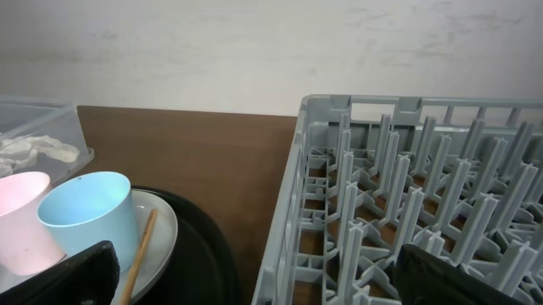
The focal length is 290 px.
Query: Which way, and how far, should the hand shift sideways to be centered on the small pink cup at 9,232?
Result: left 8.3 inches
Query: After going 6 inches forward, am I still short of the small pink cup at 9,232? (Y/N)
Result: N
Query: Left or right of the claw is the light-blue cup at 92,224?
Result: left
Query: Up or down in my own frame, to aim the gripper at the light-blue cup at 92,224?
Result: down
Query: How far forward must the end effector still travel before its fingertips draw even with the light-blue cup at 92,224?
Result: 4.4 inches
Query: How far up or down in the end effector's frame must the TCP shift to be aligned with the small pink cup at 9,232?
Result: down 3.8 inches
